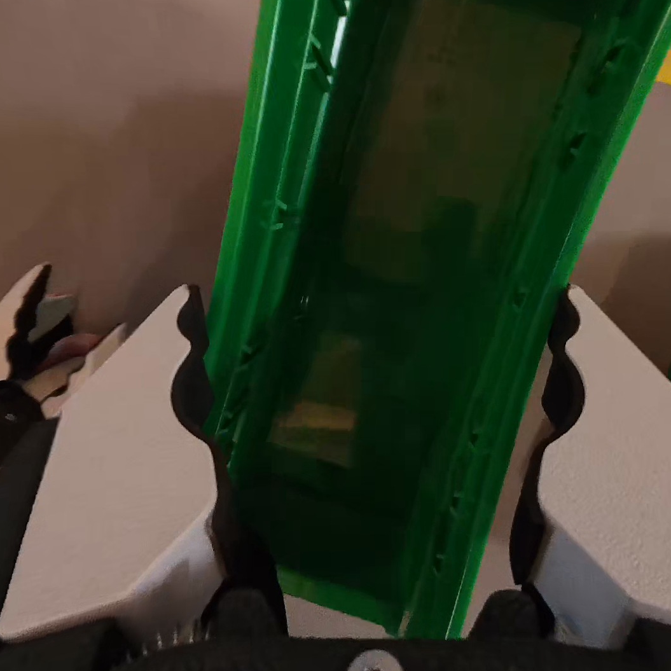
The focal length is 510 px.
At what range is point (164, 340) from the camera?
11.1cm

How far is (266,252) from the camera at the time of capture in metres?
0.165

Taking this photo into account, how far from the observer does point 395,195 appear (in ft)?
0.699

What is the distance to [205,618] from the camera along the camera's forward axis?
7.8 cm

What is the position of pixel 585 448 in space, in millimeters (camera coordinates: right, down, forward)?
(40, 18, 78)

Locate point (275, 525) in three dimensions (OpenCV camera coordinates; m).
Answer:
(-0.025, 0.084, 0.233)

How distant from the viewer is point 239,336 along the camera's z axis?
0.167 meters

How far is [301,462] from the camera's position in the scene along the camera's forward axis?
244mm

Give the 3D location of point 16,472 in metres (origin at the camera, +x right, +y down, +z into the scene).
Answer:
(-0.047, 0.021, 0.083)

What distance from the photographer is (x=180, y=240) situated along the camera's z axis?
0.465m

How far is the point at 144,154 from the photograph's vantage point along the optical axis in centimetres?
46.0

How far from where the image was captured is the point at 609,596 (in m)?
0.060
